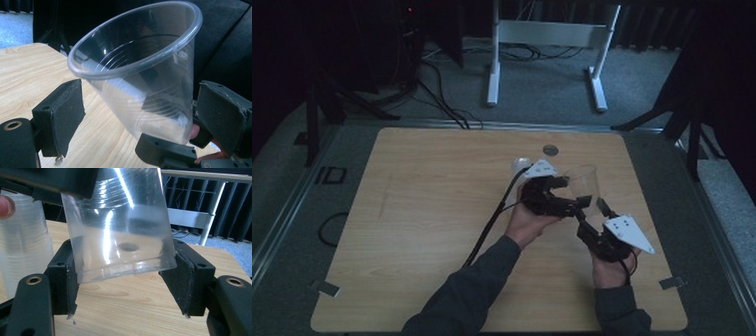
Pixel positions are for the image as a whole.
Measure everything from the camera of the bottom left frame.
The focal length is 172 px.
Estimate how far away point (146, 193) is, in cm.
7.5
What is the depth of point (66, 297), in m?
0.072
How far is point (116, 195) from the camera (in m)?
0.073
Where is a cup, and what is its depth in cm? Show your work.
Pixel: (120, 227)
Edge pixels: (67, 221), (165, 203)
Span in the image = sqrt((165 - 67)^2 + (221 - 203)^2) = 100 px
Physical span: about 4.6 cm
Distance = focal length * physical span / span in the image = 172 * 4.6 / 100 = 7.9 cm
